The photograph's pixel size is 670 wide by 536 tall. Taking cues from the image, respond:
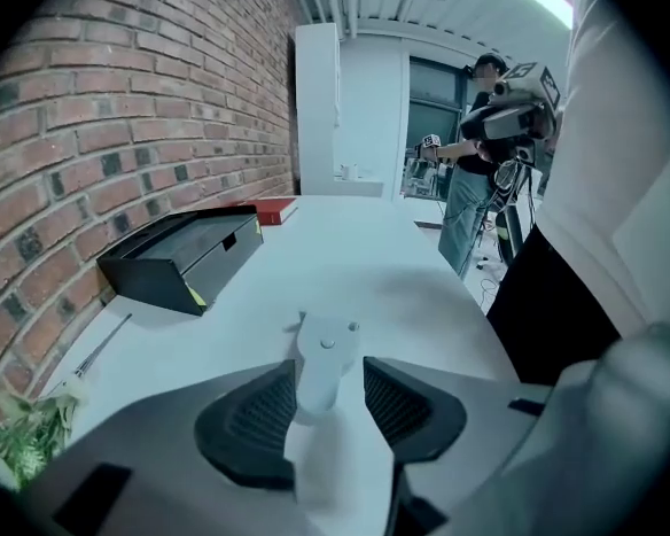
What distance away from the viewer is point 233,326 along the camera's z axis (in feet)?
0.554

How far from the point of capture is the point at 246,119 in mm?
538

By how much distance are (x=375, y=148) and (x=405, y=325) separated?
2482 millimetres

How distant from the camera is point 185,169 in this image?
0.331m

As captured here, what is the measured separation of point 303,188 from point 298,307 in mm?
1212

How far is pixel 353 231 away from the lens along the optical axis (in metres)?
0.397

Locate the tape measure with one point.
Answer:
(324, 360)

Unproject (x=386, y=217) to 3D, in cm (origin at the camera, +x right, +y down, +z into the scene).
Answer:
(15.1, -14.9, 49.3)

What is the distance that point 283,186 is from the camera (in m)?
1.051

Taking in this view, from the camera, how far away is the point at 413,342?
16.2 centimetres

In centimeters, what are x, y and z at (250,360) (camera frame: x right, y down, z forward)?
(-7.8, 8.7, 13.9)

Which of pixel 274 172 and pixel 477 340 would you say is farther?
pixel 274 172

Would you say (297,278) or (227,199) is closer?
(297,278)

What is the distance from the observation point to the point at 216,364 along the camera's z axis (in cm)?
13.0

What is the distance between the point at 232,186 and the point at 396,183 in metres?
2.273

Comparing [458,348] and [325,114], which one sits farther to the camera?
[325,114]

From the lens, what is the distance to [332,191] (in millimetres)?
1210

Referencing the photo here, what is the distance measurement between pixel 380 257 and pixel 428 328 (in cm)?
15.3
